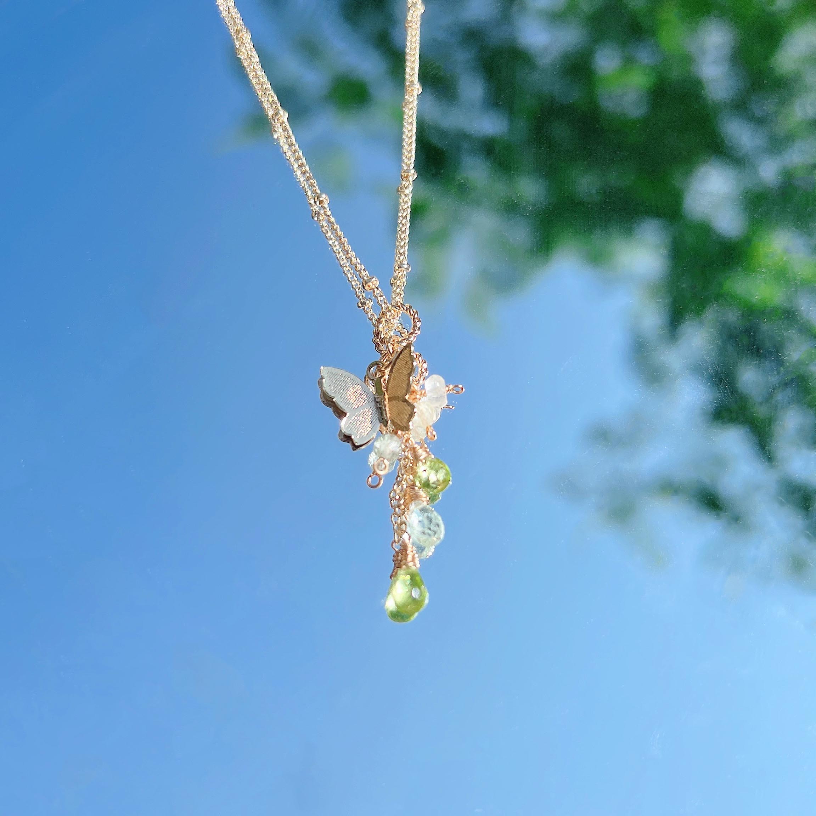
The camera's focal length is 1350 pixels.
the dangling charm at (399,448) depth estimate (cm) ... 17
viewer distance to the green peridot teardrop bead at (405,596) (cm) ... 16
